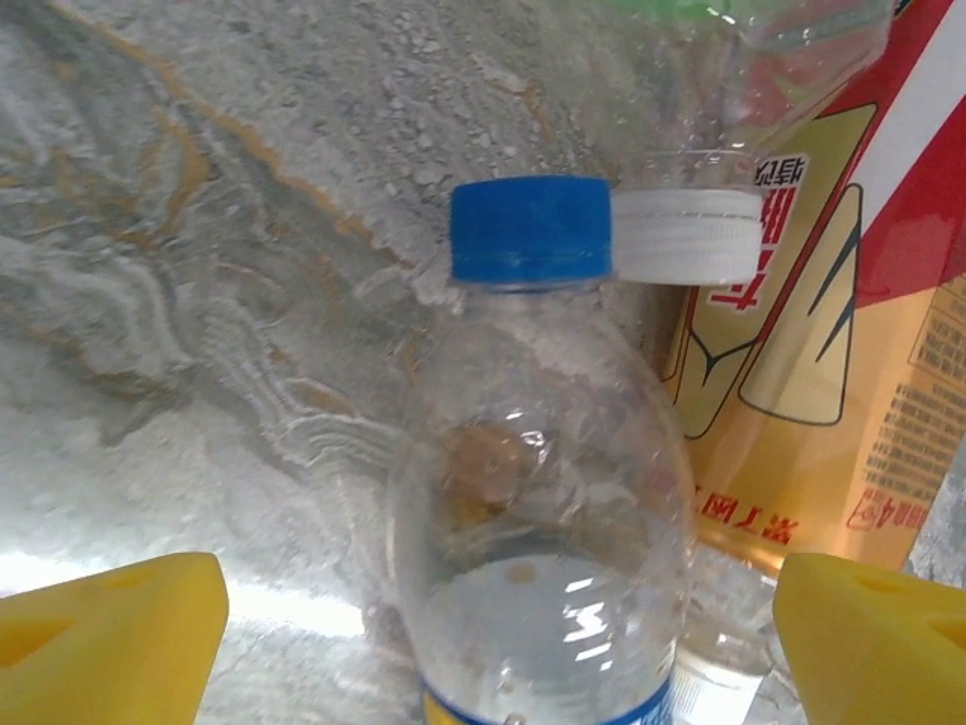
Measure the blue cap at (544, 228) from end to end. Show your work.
Real size ≈ 2.7 cm
Opposite edges: (452, 233), (610, 226)
Size in pixels = sqrt((610 - 452)^2 + (233 - 226)^2) = 158 px
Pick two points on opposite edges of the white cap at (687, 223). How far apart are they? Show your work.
Real size ≈ 1.9 cm
Opposite edges: (687, 189), (687, 284)
Size in pixels = 284 - 189 = 95 px
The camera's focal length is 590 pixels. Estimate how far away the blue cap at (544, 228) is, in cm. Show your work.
Depth = focal length * real size / size in pixels = 590 * 2.7 / 158 = 10.1 cm
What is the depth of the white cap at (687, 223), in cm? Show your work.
Depth = focal length * real size / size in pixels = 590 * 1.9 / 95 = 11.8 cm
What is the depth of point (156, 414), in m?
0.12
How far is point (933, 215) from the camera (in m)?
0.12
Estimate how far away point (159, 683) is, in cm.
7.7
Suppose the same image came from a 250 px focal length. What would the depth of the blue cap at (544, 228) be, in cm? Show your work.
Depth = focal length * real size / size in pixels = 250 * 2.7 / 158 = 4.3 cm
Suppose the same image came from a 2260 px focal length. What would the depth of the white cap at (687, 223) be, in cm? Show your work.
Depth = focal length * real size / size in pixels = 2260 * 1.9 / 95 = 45.2 cm
